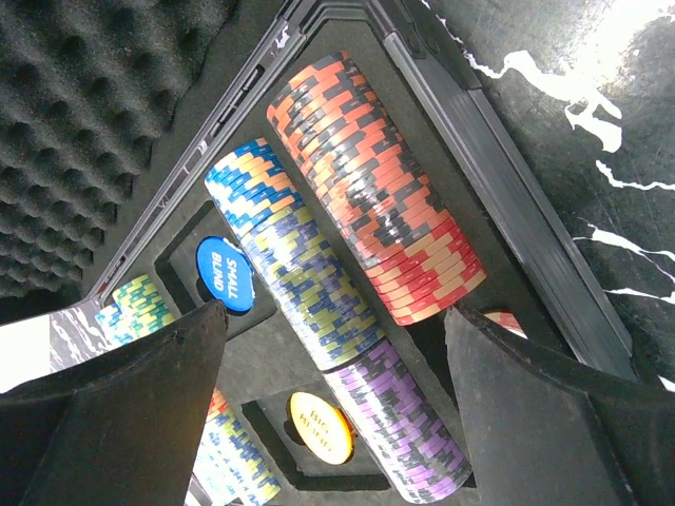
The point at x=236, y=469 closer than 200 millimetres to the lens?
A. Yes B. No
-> B. No
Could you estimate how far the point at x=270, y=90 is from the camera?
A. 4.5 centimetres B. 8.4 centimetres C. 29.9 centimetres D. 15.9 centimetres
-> D. 15.9 centimetres
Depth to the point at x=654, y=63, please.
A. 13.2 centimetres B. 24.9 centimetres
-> A. 13.2 centimetres
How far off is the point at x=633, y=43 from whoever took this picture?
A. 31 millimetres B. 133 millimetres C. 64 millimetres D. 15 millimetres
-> B. 133 millimetres
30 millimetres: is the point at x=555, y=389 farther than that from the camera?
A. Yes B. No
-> A. Yes
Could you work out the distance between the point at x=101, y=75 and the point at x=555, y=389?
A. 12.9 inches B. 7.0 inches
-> B. 7.0 inches
